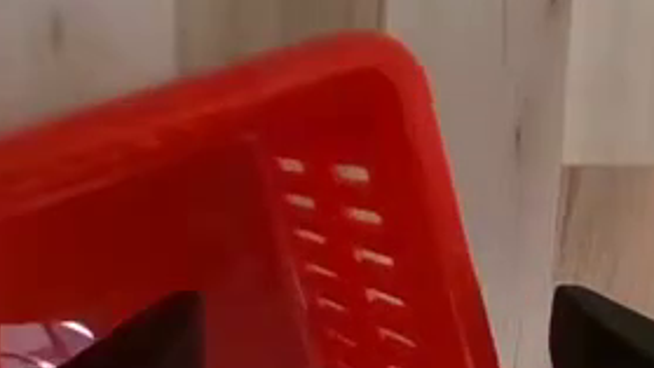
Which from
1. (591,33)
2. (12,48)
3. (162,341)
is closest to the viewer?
(162,341)

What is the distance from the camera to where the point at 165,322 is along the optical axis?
0.090m

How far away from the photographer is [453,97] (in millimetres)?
172

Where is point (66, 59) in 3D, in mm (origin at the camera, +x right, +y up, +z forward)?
(-51, 24, 149)

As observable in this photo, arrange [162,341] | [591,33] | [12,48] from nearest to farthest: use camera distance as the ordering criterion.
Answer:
1. [162,341]
2. [12,48]
3. [591,33]

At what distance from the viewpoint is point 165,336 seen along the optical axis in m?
0.086

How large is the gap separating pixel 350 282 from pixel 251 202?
30mm

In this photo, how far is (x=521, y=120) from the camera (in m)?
0.178

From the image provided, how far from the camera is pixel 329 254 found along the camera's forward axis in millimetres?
147

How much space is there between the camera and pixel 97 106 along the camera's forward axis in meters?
0.151

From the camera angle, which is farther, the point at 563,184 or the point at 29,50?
the point at 563,184

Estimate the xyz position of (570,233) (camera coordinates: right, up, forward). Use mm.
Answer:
(59, -12, 185)

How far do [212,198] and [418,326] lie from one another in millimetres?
55

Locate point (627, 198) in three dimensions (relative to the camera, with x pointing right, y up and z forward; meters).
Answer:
(0.073, -0.004, 0.188)

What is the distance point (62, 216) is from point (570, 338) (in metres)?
0.099

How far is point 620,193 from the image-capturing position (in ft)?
0.614

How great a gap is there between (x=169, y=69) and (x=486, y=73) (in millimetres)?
71

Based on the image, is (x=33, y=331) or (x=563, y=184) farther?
(x=563, y=184)

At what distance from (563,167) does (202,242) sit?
0.087 meters

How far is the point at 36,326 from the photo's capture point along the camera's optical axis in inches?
5.94

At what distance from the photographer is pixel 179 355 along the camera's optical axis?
0.088 meters

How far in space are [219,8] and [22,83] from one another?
0.137ft
